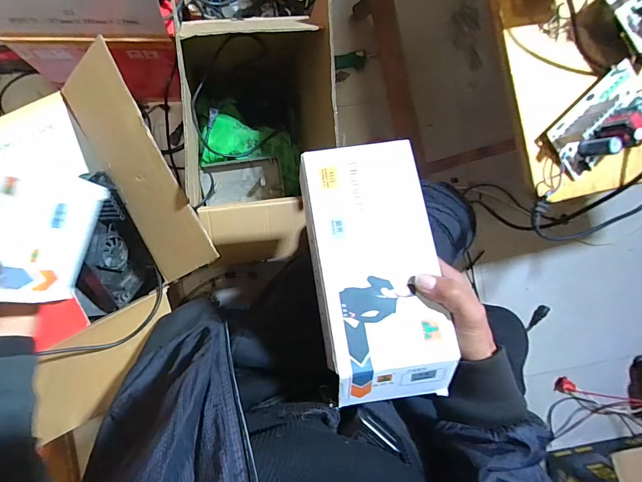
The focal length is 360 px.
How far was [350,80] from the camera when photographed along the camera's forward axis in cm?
91.9

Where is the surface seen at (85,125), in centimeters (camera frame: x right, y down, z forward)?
(-39.4, -19.3, 56.2)

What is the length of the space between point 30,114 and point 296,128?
1.602 ft

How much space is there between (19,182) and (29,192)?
0.012 metres

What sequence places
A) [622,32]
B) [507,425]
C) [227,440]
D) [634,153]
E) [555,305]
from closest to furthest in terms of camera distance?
1. [227,440]
2. [507,425]
3. [622,32]
4. [634,153]
5. [555,305]

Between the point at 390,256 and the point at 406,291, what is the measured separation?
0.037 metres

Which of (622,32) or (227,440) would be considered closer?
(227,440)

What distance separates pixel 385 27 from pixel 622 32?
54.9cm

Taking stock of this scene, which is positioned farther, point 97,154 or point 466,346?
point 97,154

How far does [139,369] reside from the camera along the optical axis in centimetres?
45.7

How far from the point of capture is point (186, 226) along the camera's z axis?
53.0 cm

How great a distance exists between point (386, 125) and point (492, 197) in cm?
33.1

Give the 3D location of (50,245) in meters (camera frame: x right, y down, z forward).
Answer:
(-0.244, 0.004, 0.300)

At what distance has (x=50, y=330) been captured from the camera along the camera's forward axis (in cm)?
56.9

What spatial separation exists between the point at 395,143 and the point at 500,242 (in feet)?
2.473

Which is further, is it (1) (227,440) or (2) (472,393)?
(2) (472,393)

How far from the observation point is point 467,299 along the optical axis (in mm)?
353

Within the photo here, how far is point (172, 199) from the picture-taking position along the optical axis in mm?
523

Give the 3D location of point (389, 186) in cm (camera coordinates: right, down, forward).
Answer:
(7.0, -5.8, 39.1)

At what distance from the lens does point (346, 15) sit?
3.008 feet

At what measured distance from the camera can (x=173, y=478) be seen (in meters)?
0.209

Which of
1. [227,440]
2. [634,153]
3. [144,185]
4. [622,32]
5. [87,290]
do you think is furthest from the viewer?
[87,290]

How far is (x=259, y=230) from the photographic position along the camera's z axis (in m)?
0.640
